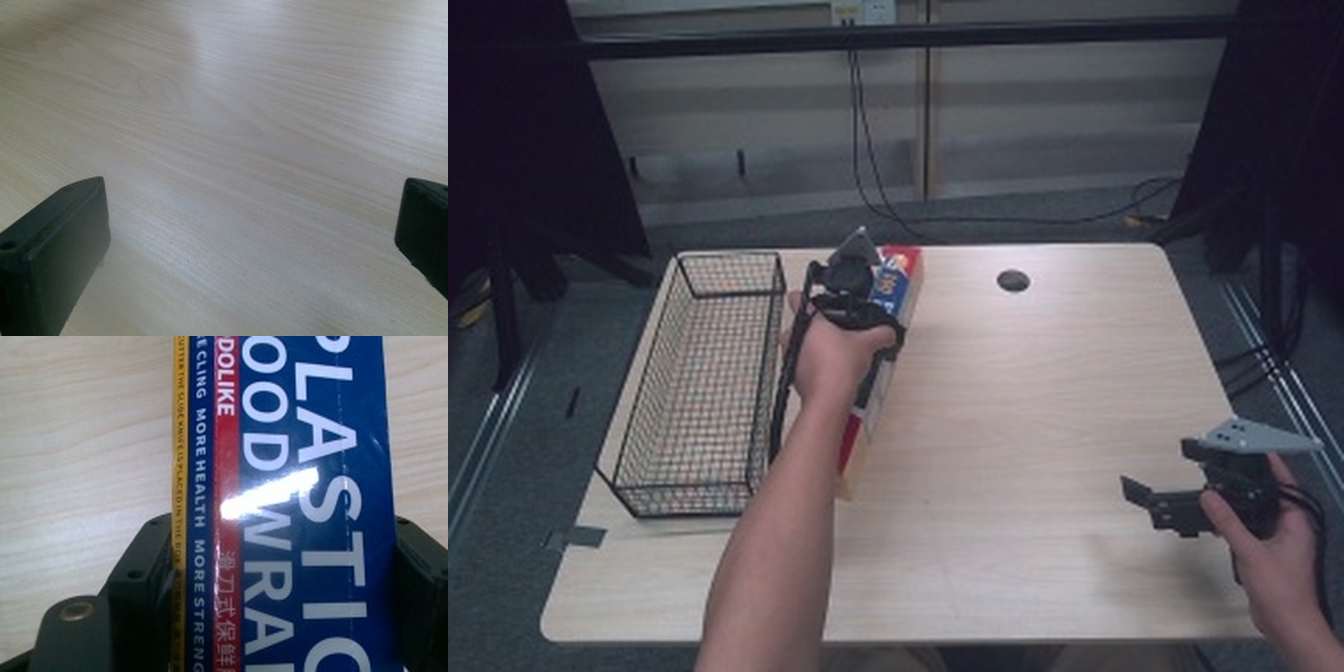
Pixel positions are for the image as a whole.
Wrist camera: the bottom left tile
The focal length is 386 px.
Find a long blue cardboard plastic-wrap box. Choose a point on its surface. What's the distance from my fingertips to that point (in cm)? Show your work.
Where the fingertips would meet: pixel (272, 541), depth ≈ 11.4 cm
Long blue cardboard plastic-wrap box: pixel (289, 481), depth ≈ 8.5 cm
Ahead = object depth - fingertip depth = 8.5 - 11.4 = -2.9 cm
Right of the fingertips ≈ 0.1 cm
Down from the fingertips ≈ -1.5 cm
Straight-line distance = √(ahead² + right² + down²) = √((-2.9)² + 0.1² + (-1.5)²) = 3.3 cm
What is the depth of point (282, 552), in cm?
8.2
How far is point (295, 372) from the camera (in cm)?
9.0
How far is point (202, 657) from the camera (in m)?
0.077
